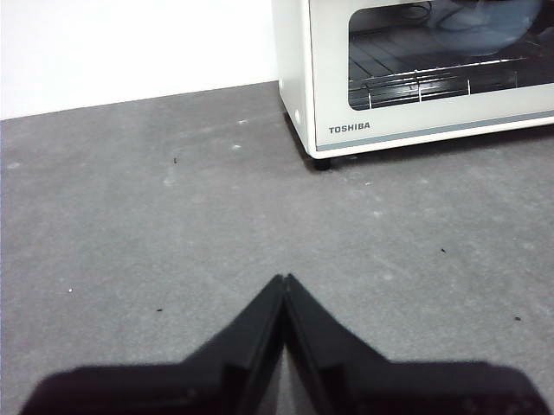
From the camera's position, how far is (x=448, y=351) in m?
0.235

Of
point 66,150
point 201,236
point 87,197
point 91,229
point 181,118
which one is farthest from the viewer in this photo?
point 181,118

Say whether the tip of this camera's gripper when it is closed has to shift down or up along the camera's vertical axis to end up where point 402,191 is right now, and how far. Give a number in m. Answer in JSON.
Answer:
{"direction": "up", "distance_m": 0.046}

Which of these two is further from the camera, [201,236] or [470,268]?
[201,236]

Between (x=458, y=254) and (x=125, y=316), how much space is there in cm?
25.0

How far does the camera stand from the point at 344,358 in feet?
0.258

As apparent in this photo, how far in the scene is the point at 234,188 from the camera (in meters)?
0.413

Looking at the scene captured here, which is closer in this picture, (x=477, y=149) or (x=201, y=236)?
(x=201, y=236)

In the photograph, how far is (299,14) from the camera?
1.077 ft

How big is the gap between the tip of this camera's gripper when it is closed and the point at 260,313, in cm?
2.4

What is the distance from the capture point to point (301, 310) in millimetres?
102

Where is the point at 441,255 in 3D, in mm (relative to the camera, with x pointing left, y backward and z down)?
(-121, -302, 36)

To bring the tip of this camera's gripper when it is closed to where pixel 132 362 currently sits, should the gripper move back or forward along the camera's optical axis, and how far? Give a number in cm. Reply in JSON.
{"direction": "forward", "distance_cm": 12.4}

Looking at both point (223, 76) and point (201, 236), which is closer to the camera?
point (201, 236)

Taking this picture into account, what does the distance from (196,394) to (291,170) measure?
1.275 feet

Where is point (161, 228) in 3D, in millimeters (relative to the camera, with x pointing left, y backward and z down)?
(113, -364, 19)

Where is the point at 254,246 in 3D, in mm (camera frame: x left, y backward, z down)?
(25, -331, 33)

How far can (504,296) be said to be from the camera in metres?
0.265

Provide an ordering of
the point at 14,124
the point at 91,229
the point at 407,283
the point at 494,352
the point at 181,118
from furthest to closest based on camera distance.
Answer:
the point at 14,124
the point at 181,118
the point at 91,229
the point at 407,283
the point at 494,352

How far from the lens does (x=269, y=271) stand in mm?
304

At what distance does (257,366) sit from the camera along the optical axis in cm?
8.0

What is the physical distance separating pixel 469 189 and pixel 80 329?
346mm

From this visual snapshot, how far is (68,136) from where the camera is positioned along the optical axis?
1.894 ft

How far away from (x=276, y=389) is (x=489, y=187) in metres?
0.338

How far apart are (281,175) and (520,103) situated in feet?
0.835

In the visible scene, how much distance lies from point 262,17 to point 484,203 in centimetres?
48.1

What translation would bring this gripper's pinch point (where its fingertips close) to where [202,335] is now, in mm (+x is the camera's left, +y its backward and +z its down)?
(55, -137, 55)
